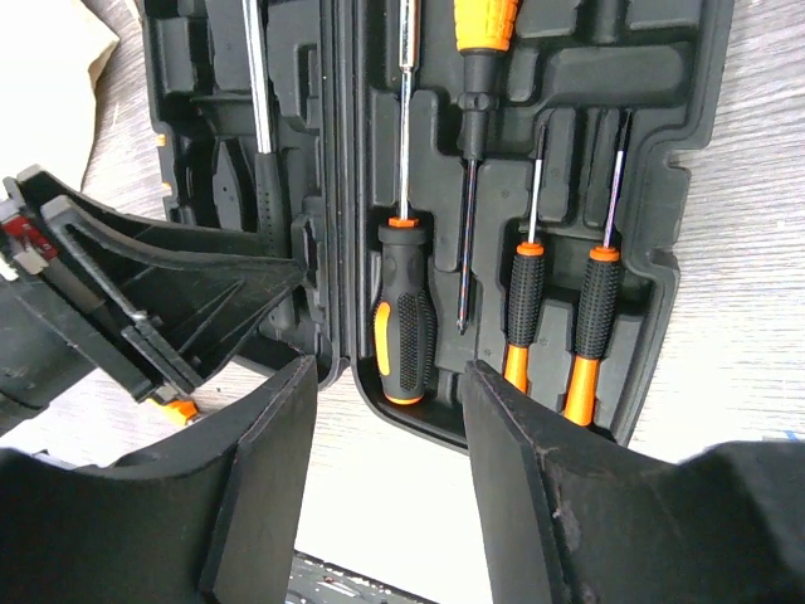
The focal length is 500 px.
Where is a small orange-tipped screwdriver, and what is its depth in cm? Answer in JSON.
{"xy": [601, 279], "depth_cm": 19.1}
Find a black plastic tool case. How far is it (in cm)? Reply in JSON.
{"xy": [588, 62], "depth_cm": 18.9}
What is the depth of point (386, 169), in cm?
23.4
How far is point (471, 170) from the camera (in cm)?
21.1
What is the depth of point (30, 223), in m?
0.19
